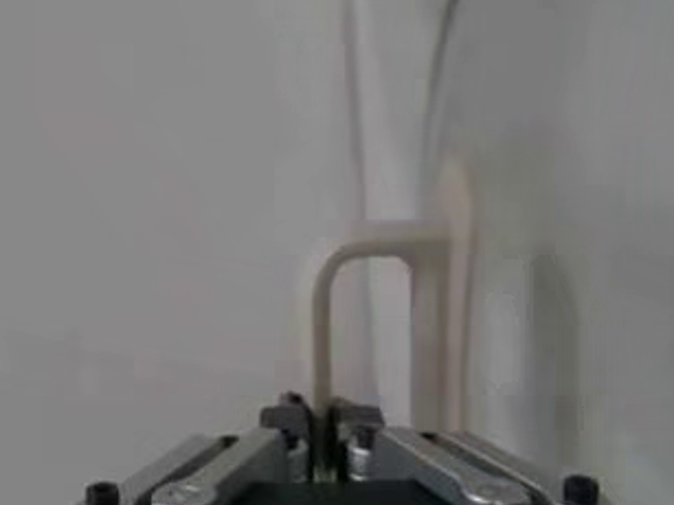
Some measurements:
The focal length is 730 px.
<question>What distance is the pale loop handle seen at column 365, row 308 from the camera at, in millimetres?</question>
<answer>The camera is 587 millimeters from the pale loop handle seen at column 365, row 308.</answer>
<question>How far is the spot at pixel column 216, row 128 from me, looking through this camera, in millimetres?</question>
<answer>Maybe 528 millimeters.</answer>
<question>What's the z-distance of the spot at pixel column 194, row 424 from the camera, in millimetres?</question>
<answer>Close to 584 millimeters.</answer>
